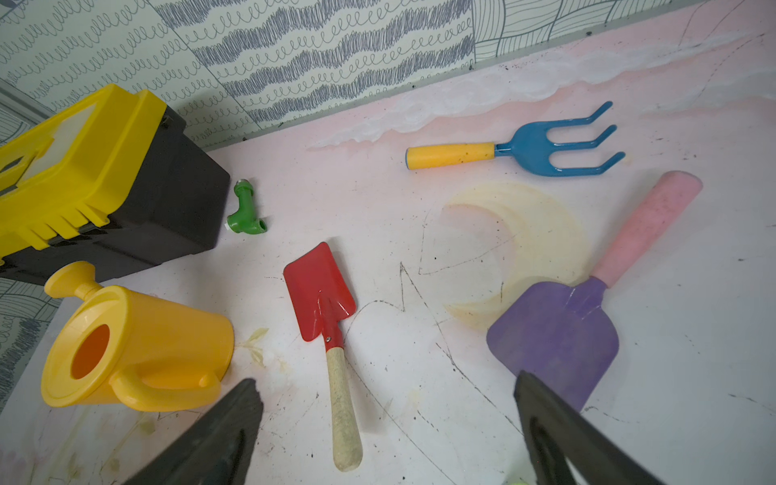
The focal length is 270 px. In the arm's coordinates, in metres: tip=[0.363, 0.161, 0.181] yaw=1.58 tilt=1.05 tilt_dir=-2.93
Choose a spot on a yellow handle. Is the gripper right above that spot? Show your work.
Yellow handle: pixel (424, 157)
Going straight down, the gripper lands at: (450, 406)
Error right in the image ≈ 0.001 m
Error up in the image ≈ 0.239 m
Image right, in the arm's axes = (cos(yaw), sin(yaw)) = (cos(1.58), sin(1.58)) = (-0.009, 1.000)
Image up, in the arm's axes = (-sin(yaw), cos(yaw)) = (-1.000, -0.009)
Move = error right * image right + error up * image up = 0.001 * (-0.009, 1.000) + 0.239 * (-1.000, -0.009) = (-0.239, -0.001) m
Target = tip + move = (0.363, 0.161) + (-0.239, -0.001) = (0.124, 0.160) m
Length of the move = sqrt((-0.239)^2 + (-0.001)^2) = 0.239 m
Lined up (within 0.02 m)? 0.239 >= 0.02, so no
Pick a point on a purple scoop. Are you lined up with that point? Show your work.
Purple scoop: pixel (553, 337)
Going straight down, the gripper lands at: (450, 406)
Error right in the image ≈ 0.087 m
Error up in the image ≈ 0.044 m
Image right, in the arm's axes = (cos(yaw), sin(yaw)) = (cos(1.58), sin(1.58)) = (-0.009, 1.000)
Image up, in the arm's axes = (-sin(yaw), cos(yaw)) = (-1.000, -0.009)
Move = error right * image right + error up * image up = 0.087 * (-0.009, 1.000) + 0.044 * (-1.000, -0.009) = (-0.045, 0.087) m
Target = tip + move = (0.363, 0.161) + (-0.045, 0.087) = (0.318, 0.248) m
Length of the move = sqrt((-0.045)^2 + 0.087^2) = 0.098 m
Lined up (within 0.02 m)? 0.098 >= 0.02, so no
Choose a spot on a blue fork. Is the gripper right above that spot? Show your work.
Blue fork: pixel (532, 148)
Going straight down, the gripper lands at: (450, 406)
Error right in the image ≈ 0.116 m
Error up in the image ≈ 0.225 m
Image right, in the arm's axes = (cos(yaw), sin(yaw)) = (cos(1.58), sin(1.58)) = (-0.009, 1.000)
Image up, in the arm's axes = (-sin(yaw), cos(yaw)) = (-1.000, -0.009)
Move = error right * image right + error up * image up = 0.116 * (-0.009, 1.000) + 0.225 * (-1.000, -0.009) = (-0.226, 0.114) m
Target = tip + move = (0.363, 0.161) + (-0.226, 0.114) = (0.137, 0.275) m
Length of the move = sqrt((-0.226)^2 + 0.114^2) = 0.253 m
Lined up (within 0.02 m)? 0.253 >= 0.02, so no
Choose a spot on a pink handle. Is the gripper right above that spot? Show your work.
Pink handle: pixel (677, 187)
Going straight down, the gripper lands at: (450, 406)
Error right in the image ≈ 0.195 m
Error up in the image ≈ 0.136 m
Image right, in the arm's axes = (cos(yaw), sin(yaw)) = (cos(1.58), sin(1.58)) = (-0.009, 1.000)
Image up, in the arm's axes = (-sin(yaw), cos(yaw)) = (-1.000, -0.009)
Move = error right * image right + error up * image up = 0.195 * (-0.009, 1.000) + 0.136 * (-1.000, -0.009) = (-0.138, 0.194) m
Target = tip + move = (0.363, 0.161) + (-0.138, 0.194) = (0.225, 0.355) m
Length of the move = sqrt((-0.138)^2 + 0.194^2) = 0.238 m
Lined up (within 0.02 m)? 0.238 >= 0.02, so no
